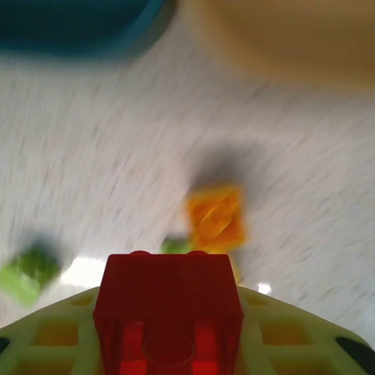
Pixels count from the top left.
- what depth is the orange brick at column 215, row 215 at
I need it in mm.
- 172 millimeters
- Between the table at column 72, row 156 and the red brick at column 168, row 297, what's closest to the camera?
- The red brick
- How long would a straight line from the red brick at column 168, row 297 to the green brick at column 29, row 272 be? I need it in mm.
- 173 millimeters
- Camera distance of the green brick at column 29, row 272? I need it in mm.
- 201 millimeters
